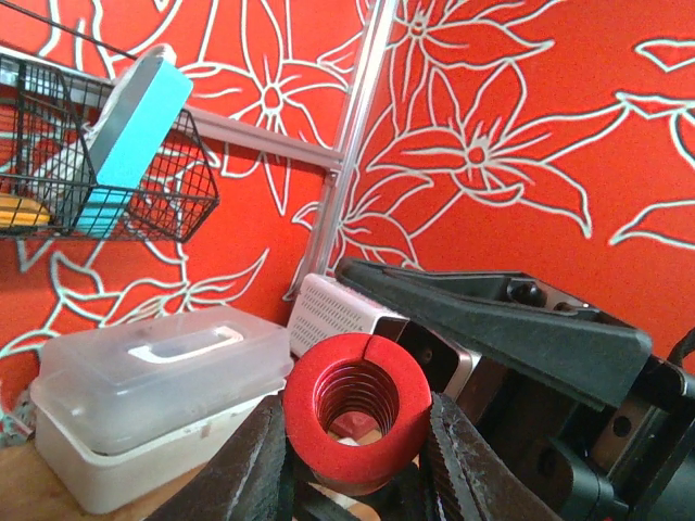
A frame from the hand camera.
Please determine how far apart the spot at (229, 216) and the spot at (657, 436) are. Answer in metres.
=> 0.612
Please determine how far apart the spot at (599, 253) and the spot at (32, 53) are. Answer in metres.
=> 0.690
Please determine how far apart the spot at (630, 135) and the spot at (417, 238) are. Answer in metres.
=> 0.334
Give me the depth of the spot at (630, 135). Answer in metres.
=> 0.548
